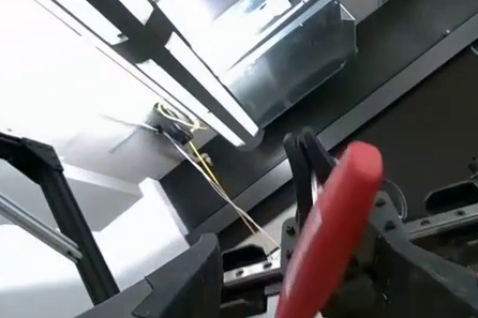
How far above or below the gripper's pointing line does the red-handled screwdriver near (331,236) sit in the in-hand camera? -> up: 5 mm
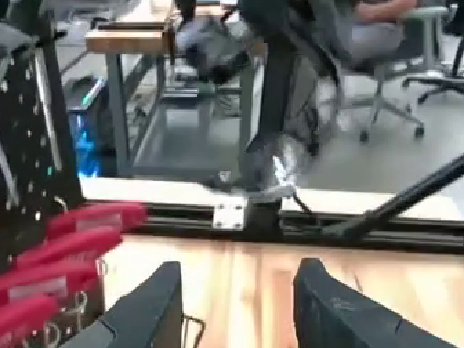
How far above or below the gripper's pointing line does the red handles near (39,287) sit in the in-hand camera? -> down: 83 mm
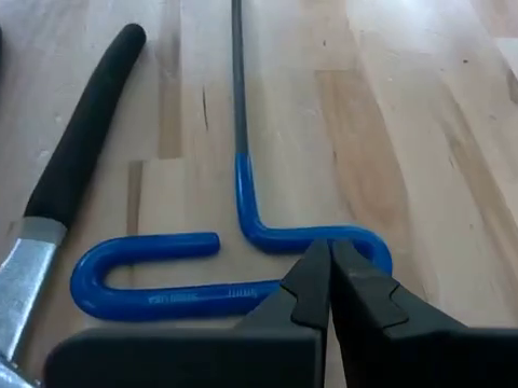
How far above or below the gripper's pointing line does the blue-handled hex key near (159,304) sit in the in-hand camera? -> down: 13 mm
